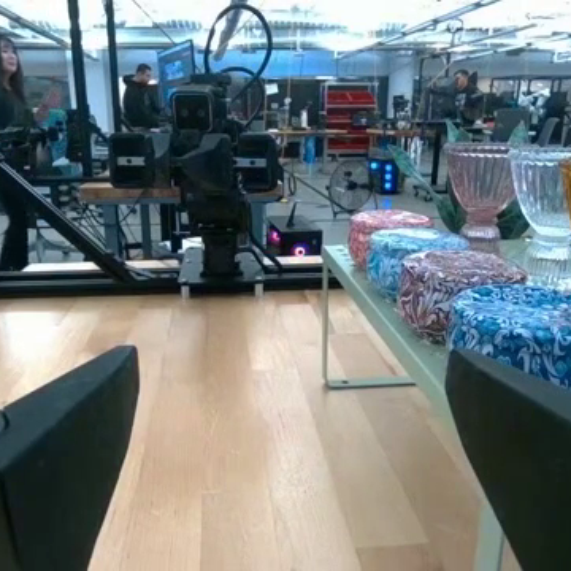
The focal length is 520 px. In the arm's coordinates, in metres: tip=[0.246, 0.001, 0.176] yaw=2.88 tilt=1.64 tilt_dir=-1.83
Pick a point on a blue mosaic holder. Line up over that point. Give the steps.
Blue mosaic holder: pixel (543, 330)
Going straight down, the gripper lands: below the picture
Offset right in the picture ~ 0.092 m
Offset up in the picture ~ 0.070 m
Picture right, in the arm's axes = (cos(yaw), sin(yaw)) = (cos(2.88), sin(2.88)) = (-0.966, 0.259)
Picture up, in the arm's axes = (-sin(yaw), cos(yaw)) = (-0.259, -0.966)
Move = offset right * picture right + offset up * picture up = 0.092 * (-0.966, 0.259) + 0.070 * (-0.259, -0.966) = (-0.107, -0.044) m
New position = tip + move = (0.246, 0.001) + (-0.107, -0.044) = (0.139, -0.043) m
Length of the move = sqrt((-0.107)**2 + (-0.044)**2) = 0.116 m
Already lined up (within 0.02 m)? 0.116 >= 0.02, so no
